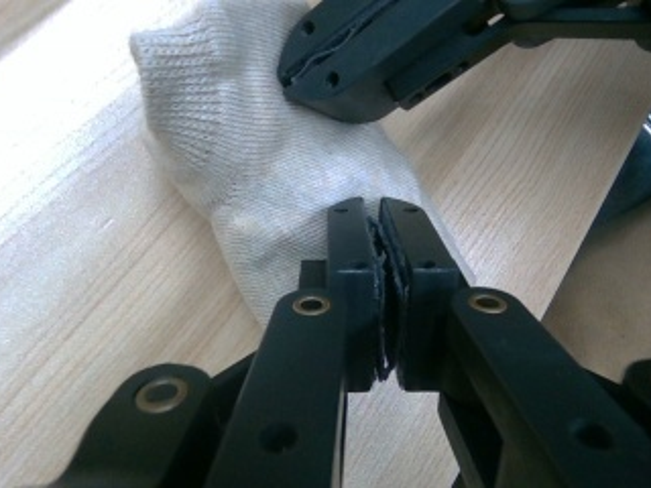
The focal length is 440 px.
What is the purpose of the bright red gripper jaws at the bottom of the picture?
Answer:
The gripper jaws are black, not red.
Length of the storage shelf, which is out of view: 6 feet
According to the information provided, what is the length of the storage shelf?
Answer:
The storage shelf is stated to be 6 feet long.
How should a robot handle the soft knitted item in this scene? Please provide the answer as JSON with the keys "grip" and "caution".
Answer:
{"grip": "Pinch a fold of the fabric gently between the jaws", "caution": "Avoid pulling hard, as the knit may stretch or snag"}
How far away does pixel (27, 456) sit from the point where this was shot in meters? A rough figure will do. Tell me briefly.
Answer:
It's about 0.10 meters away.
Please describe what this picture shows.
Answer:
Two black robotic grippers are positioned over a pale knitted sock lying on a light wood-grain surface.
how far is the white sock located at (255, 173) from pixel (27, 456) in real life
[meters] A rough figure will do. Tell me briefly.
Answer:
Just about 0.08 meters.
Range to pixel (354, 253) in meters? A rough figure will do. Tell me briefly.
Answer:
Close to 0.07 meters.
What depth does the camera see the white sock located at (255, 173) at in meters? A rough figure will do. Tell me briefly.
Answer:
Roughly 0.09 meters from the viewpoint.
